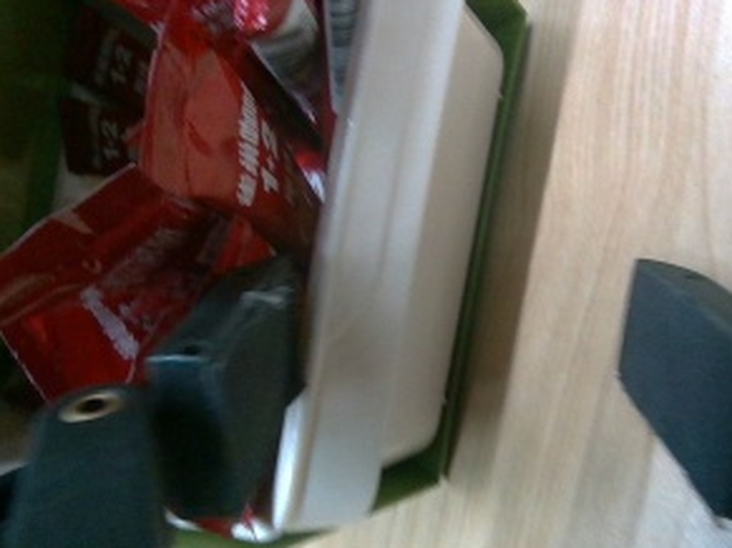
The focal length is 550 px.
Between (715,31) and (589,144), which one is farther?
(589,144)

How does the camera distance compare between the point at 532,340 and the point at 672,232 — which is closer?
the point at 672,232

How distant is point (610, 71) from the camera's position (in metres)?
0.12

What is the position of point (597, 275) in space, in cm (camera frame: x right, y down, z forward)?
(5.3, 0.0, 12.0)

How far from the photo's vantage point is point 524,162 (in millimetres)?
149

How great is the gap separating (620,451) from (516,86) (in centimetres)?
10.3

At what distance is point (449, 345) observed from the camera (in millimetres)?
157

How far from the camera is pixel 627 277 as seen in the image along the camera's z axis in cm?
11.2

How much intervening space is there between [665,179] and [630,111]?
0.02 meters

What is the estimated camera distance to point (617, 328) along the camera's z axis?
0.11m

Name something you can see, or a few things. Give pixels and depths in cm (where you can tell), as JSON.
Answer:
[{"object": "red packets", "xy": [114, 290]}, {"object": "bare table", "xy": [730, 129], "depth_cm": 9.6}, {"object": "white liner", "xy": [393, 230], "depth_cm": 9.5}, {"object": "green box", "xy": [489, 214], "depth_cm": 16.0}]

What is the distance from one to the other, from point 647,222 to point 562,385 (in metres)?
0.04

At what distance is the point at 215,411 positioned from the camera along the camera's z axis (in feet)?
0.22

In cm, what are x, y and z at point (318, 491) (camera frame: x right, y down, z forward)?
(-0.8, 3.7, 9.3)

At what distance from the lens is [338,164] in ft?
0.30

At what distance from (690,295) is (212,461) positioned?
0.225 feet

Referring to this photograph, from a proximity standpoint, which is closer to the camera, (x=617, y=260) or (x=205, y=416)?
(x=205, y=416)

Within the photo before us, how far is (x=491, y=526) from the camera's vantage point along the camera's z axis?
141mm
